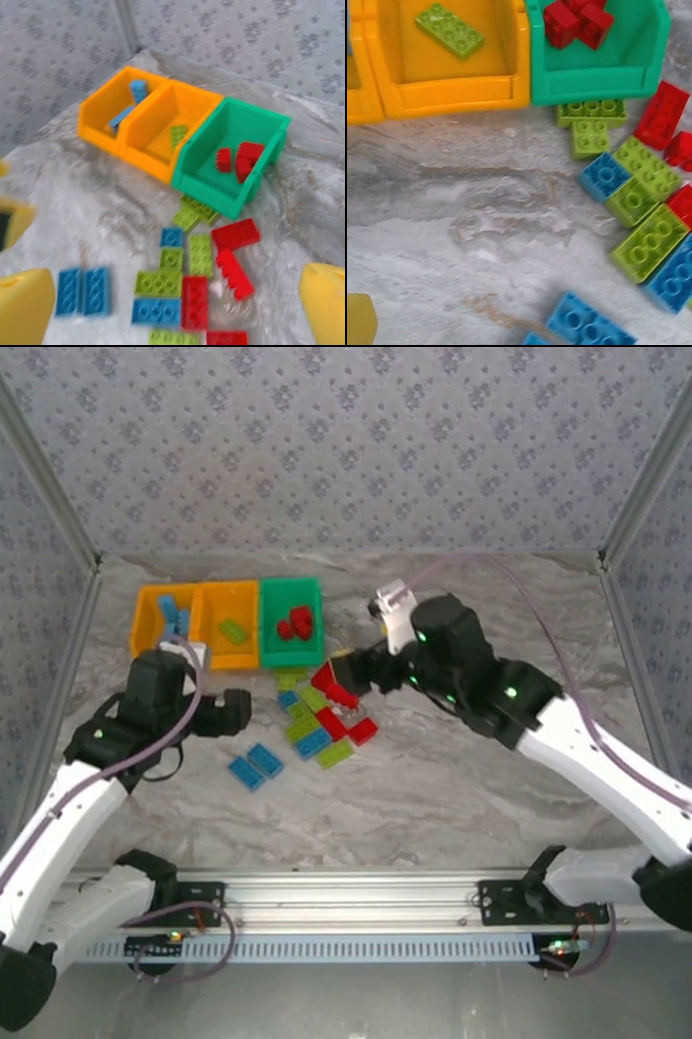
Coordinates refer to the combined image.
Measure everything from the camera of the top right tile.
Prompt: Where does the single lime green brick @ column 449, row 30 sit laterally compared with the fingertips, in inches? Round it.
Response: Left 4 in.

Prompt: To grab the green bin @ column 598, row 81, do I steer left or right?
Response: Right.

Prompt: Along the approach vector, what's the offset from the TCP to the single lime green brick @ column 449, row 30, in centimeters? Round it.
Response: Approx. 29 cm.

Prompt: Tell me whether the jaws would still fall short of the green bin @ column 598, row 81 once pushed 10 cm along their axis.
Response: Yes.

